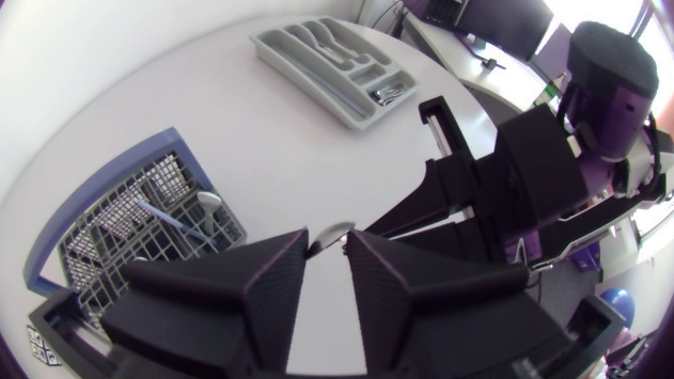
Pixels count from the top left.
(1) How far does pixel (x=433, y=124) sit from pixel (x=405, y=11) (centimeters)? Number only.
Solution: 129.4
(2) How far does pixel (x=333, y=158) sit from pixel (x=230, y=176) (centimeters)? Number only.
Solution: 18.2
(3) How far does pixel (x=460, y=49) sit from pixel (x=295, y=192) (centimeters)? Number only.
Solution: 111.2
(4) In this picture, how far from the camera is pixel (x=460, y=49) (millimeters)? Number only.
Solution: 932
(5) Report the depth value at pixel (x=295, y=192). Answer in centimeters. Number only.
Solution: 37.9
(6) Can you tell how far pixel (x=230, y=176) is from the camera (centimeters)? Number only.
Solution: 36.2
